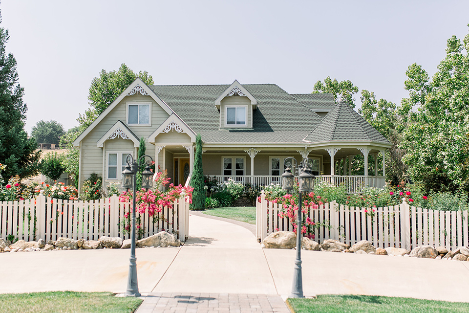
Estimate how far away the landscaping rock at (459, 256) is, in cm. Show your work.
Edge pixels: (453, 256), (467, 257)
Physical span ≈ 36.4 cm
Apparent span = √((467 − 453)² + (257 − 256)²) = 14 px
Focal length ≈ 340 px
Depth = focal length × physical span / apparent span = 340 × 36.4 / 14 = 884.0 cm
